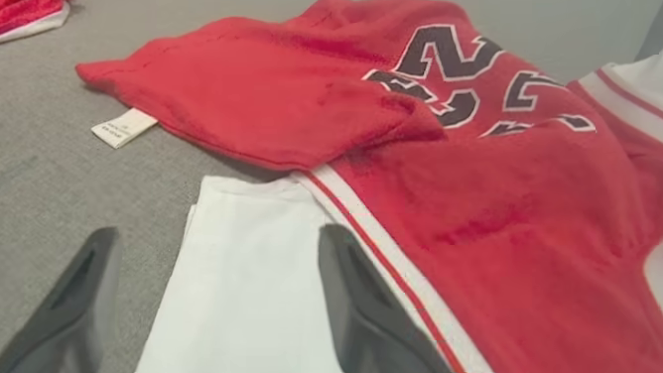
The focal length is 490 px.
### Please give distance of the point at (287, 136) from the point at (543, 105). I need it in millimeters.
124

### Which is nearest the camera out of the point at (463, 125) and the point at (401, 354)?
point at (401, 354)

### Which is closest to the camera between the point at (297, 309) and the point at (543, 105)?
point at (297, 309)

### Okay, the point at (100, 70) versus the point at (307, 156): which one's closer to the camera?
point at (307, 156)

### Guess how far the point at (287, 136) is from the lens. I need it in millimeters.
259

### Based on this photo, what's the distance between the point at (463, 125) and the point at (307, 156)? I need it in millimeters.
104

